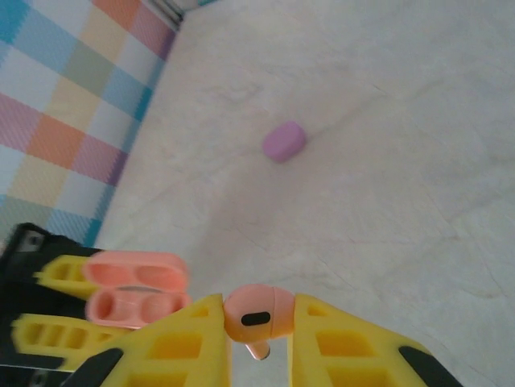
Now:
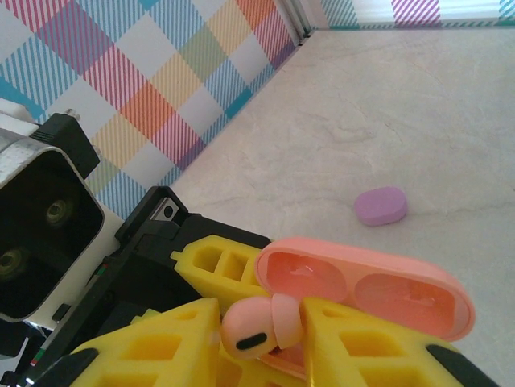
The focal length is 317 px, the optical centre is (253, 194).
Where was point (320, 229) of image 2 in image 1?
[245, 182]
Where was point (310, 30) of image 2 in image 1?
[182, 13]
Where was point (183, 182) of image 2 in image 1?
[120, 195]
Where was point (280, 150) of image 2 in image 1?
[192, 130]
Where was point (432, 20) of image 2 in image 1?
out of view
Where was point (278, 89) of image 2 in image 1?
[173, 77]
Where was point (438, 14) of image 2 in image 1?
out of view
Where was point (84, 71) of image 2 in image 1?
out of view
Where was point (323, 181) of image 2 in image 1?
[235, 141]
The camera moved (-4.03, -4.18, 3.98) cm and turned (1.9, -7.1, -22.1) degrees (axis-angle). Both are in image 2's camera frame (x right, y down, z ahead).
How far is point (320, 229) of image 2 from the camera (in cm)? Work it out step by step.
Match in image 1: (245, 182)
Lens distortion: small
Without the rotation = (245, 182) rotated by (-1.9, 7.1, 22.1) degrees = (287, 198)
Parallax in x = 287 - 320 = -33 px
Pixels from centre = 287 - 253 = 34 px
Depth = (focal length * move right - pixels from centre * move ahead) / parallax = (317 * (-4.03) - 34 * 3.98) / (-33) = (-1277.51 - 135.32) / (-33) = -1412.83 / (-33) = 42.8 cm
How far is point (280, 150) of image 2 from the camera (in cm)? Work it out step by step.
Match in image 1: (192, 130)
Lens distortion: small
Without the rotation = (192, 130) rotated by (-1.9, 7.1, 22.1) degrees = (257, 131)
Parallax in x = 257 - 280 = -23 px
Pixels from centre = 257 - 253 = 4 px
Depth = (focal length * move right - pixels from centre * move ahead) / parallax = (317 * (-4.03) - 4 * 3.98) / (-23) = (-1277.51 - 15.92) / (-23) = -1293.43 / (-23) = 56.2 cm
